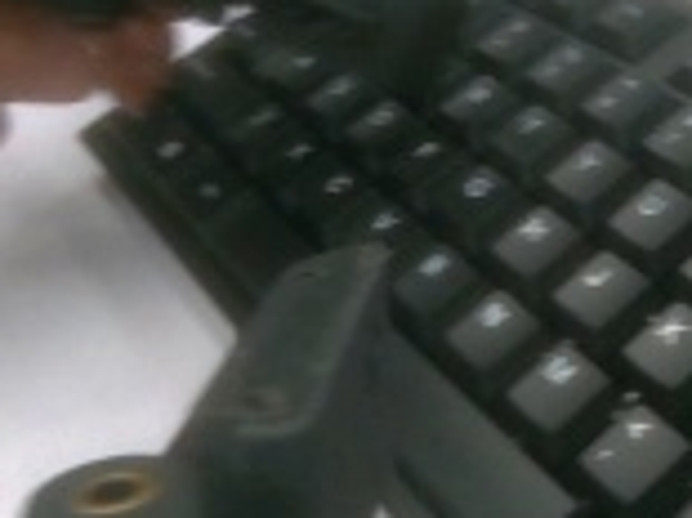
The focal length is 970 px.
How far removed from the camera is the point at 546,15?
235 mm

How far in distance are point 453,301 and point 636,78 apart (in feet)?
0.21

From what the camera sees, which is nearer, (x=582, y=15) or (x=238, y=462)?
(x=238, y=462)

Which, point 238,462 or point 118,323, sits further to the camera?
point 118,323

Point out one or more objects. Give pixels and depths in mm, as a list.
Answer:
- bottom key rows (609,323): 168 mm

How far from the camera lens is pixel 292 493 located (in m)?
0.07

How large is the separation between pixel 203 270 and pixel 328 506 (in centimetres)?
15.8

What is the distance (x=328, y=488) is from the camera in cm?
7.4

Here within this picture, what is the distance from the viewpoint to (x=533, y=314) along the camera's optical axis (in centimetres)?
18.3

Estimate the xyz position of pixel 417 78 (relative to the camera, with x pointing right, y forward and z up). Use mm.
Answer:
(15, 195, 36)

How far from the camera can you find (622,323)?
0.551ft

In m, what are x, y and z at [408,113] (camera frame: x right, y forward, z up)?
(0.015, 0.226, 0.034)

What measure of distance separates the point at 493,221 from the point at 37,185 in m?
0.16

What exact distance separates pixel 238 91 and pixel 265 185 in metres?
0.04

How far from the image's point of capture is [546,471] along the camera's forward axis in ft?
0.53

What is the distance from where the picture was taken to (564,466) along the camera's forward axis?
0.521 feet

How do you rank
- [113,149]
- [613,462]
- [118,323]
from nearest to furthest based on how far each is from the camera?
[613,462] → [118,323] → [113,149]

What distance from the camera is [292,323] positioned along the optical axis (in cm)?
8.5
